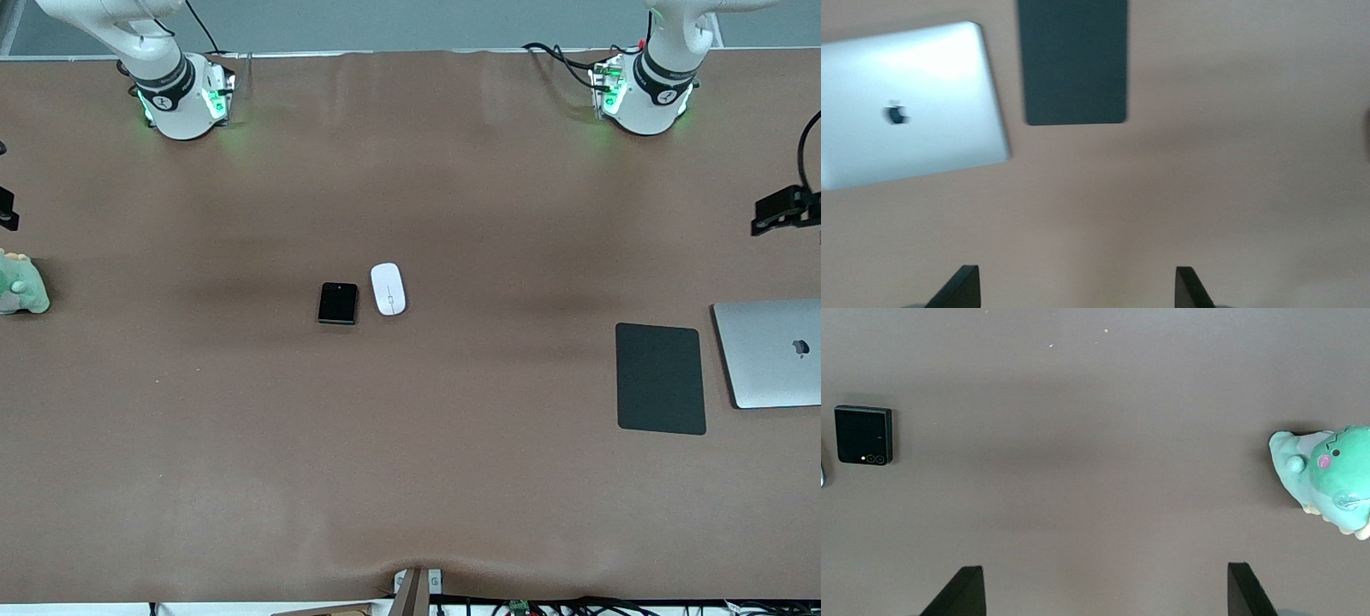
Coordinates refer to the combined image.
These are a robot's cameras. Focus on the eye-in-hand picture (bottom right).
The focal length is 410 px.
the phone at (863, 434) width estimate (centimetres) = 7.9
the phone at (863, 434) depth estimate (centimetres) = 58.9
